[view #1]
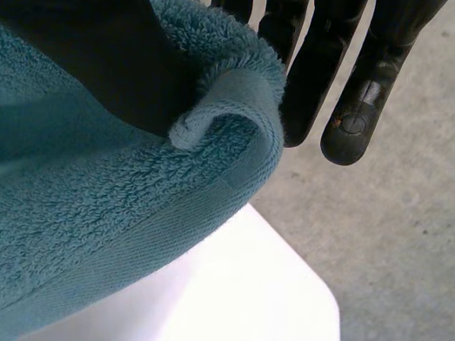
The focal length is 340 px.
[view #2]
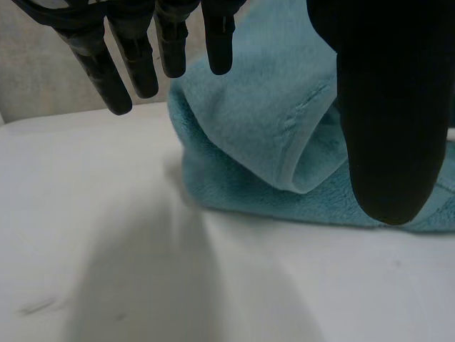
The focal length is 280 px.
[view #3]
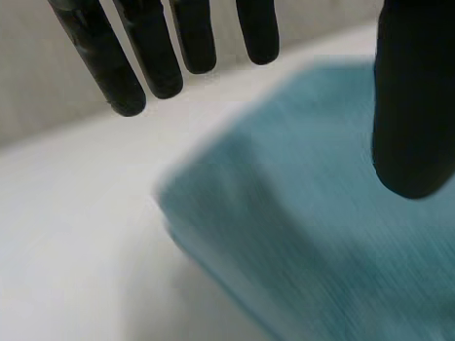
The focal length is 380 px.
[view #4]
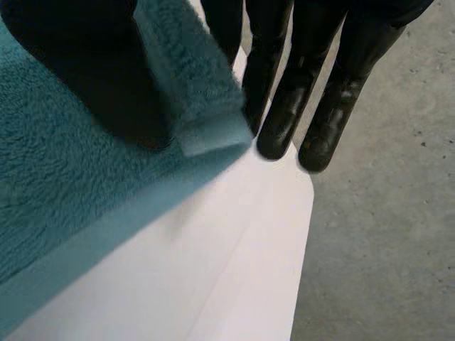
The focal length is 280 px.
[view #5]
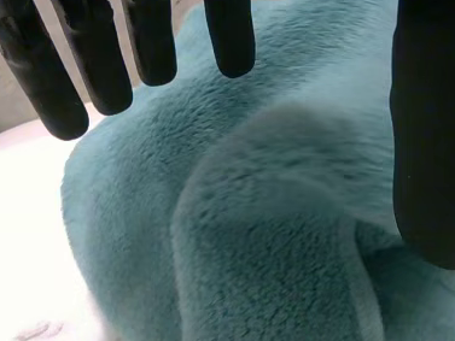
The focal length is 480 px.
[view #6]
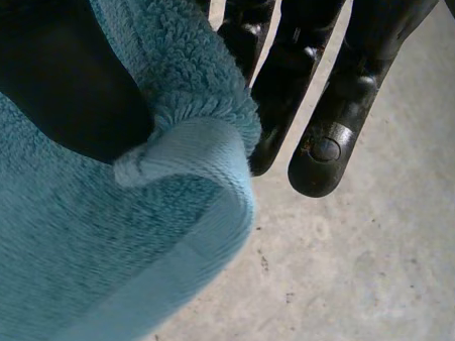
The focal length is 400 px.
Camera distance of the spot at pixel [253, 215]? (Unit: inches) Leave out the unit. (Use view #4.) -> 12.3
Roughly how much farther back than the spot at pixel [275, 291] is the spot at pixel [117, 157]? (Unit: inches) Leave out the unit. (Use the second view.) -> 8.8
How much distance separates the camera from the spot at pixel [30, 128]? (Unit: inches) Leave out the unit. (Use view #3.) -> 27.2
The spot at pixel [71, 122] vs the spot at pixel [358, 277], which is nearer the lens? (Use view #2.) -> spot at pixel [358, 277]
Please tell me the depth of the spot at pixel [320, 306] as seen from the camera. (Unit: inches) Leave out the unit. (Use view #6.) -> 27.0
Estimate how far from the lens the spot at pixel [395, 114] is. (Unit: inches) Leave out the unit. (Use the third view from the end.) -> 19.4
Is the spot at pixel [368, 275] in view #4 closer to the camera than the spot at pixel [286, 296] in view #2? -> no
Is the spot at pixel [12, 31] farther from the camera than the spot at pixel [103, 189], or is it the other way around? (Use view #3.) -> spot at pixel [12, 31]
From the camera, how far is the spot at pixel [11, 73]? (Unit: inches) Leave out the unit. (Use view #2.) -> 23.4
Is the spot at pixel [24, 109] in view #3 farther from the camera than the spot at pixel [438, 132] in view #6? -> no
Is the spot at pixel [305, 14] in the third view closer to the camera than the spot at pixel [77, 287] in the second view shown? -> no
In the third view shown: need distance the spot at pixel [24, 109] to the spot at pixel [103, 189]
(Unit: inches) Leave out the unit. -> 13.4
